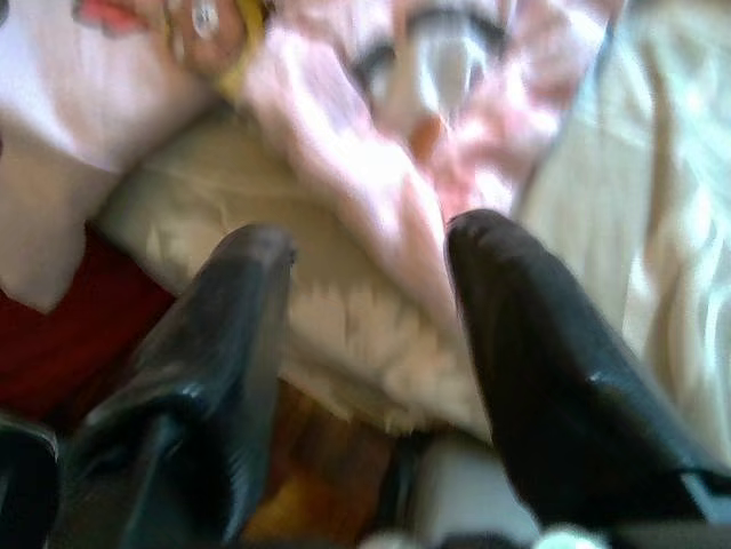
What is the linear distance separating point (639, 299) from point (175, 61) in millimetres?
243

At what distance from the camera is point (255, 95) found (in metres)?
0.223

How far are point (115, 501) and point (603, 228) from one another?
0.624 feet

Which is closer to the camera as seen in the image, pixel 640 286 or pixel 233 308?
pixel 233 308

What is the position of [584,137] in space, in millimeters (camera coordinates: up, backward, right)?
(59, -198, 98)

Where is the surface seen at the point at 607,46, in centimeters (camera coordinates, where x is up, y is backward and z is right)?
(10.3, -20.5, 11.2)

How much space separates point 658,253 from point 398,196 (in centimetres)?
10.8

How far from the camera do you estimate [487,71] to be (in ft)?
0.621

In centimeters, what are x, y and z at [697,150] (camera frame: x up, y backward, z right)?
(5.0, -18.5, 13.9)

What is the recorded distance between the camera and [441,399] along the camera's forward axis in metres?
0.224

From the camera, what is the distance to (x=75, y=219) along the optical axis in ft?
0.967

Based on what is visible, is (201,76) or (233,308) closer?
(233,308)

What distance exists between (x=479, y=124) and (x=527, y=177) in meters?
0.031

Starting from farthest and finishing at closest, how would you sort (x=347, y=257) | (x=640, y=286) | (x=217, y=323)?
(x=347, y=257) > (x=640, y=286) > (x=217, y=323)

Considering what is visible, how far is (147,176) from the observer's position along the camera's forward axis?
27.7 cm

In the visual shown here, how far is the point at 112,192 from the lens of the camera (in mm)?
294

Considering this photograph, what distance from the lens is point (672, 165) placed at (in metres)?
0.186

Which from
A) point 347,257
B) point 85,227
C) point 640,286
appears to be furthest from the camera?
point 85,227

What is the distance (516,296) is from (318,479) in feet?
3.087

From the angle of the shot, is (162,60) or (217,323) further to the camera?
(162,60)

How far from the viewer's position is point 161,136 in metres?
0.260

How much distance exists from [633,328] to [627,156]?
0.073m

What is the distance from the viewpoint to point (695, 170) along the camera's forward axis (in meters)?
0.183
